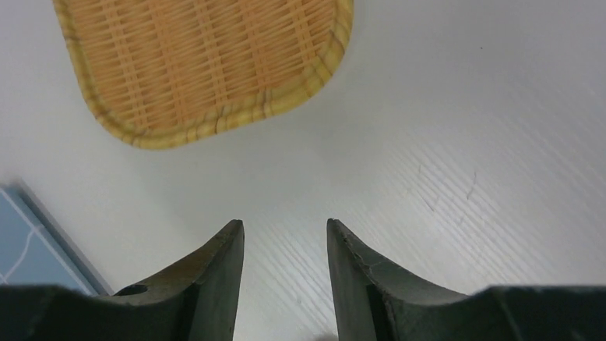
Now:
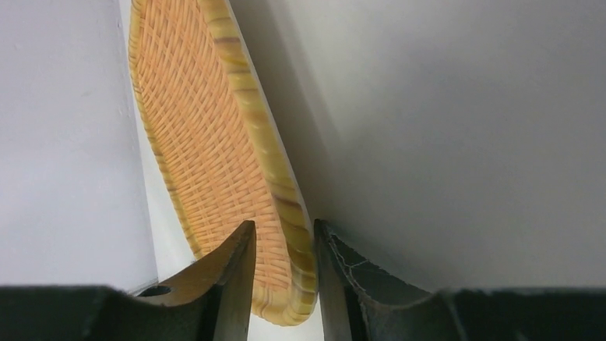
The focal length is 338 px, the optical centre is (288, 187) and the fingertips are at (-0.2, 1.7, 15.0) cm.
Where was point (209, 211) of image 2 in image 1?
[148, 83]
